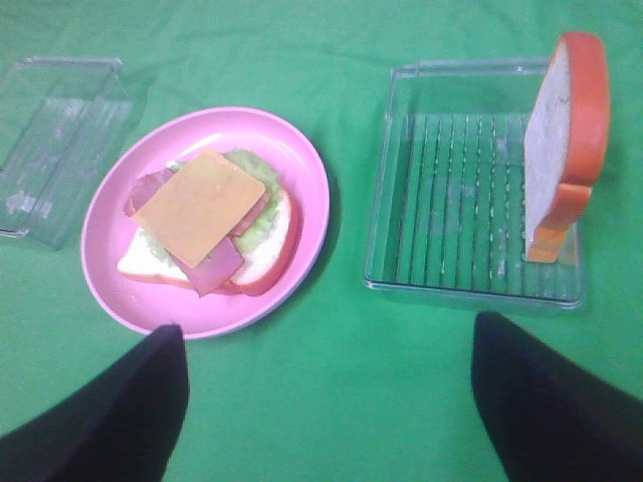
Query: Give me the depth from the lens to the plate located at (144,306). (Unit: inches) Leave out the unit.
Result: 16
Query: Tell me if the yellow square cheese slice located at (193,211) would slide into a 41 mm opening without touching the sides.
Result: Nope.
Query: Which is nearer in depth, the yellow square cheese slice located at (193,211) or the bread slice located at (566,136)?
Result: bread slice
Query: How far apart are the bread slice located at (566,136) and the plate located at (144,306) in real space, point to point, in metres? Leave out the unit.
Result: 0.32
